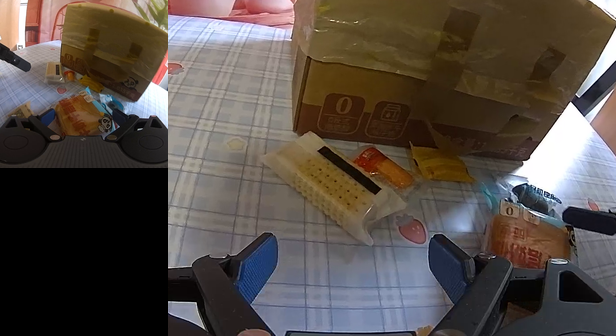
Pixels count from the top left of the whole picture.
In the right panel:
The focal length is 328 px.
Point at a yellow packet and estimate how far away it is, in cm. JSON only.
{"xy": [440, 165], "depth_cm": 31.8}
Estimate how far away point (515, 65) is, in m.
0.268
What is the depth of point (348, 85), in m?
0.267
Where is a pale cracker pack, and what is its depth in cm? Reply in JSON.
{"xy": [333, 192], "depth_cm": 24.5}
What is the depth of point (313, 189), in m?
0.244
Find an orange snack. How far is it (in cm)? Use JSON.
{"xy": [387, 170], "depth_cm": 28.8}
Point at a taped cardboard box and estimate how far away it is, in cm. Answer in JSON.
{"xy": [438, 39], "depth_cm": 24.2}
